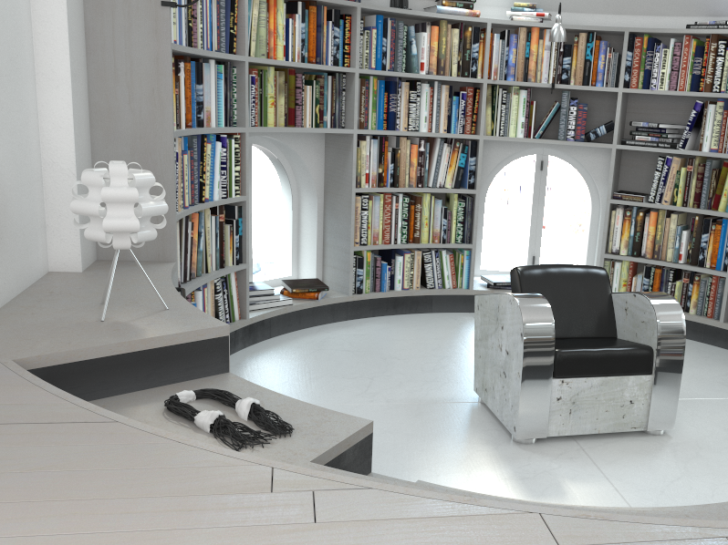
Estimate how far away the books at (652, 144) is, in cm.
569.4
